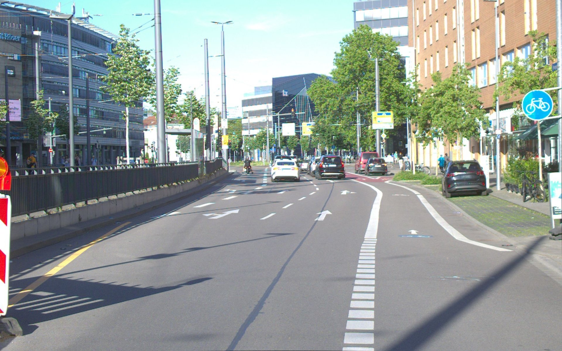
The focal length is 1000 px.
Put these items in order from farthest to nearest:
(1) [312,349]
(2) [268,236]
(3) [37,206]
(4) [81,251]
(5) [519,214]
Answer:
(5) [519,214] → (2) [268,236] → (3) [37,206] → (4) [81,251] → (1) [312,349]

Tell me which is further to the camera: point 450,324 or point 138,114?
point 138,114

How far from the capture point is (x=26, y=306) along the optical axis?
34.7ft

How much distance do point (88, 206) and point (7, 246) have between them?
15.5 m

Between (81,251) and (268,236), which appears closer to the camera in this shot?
(81,251)

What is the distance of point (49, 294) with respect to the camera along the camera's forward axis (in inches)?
453

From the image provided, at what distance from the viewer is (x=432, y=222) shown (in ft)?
91.4

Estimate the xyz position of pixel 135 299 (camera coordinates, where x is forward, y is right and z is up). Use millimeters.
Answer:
(11261, -1612, -1425)

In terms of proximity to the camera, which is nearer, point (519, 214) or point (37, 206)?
point (37, 206)

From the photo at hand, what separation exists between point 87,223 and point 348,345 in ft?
50.8

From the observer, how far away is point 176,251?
56.9 ft

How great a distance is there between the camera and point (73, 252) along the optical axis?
1691 centimetres

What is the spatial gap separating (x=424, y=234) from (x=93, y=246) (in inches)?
303

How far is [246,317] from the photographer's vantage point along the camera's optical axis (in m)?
9.89

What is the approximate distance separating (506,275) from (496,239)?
7656mm

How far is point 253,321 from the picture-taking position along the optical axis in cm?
971

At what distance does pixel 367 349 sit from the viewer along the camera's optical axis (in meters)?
8.27

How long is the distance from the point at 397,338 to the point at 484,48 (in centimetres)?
6729

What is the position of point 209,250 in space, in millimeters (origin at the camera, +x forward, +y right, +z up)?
(17445, -1209, -1362)

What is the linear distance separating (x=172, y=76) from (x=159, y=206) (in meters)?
10.6

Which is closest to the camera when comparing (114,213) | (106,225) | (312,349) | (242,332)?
(312,349)

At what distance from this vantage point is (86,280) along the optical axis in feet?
42.6

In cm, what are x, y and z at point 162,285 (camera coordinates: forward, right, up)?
(1249, -145, -140)
